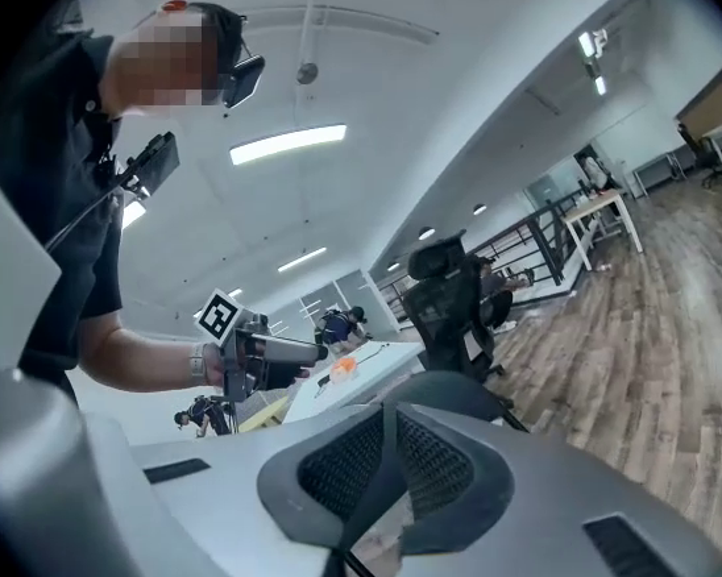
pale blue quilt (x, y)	Not found
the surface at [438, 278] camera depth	0.86 meters
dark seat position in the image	[449, 391]
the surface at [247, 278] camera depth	4.92 meters
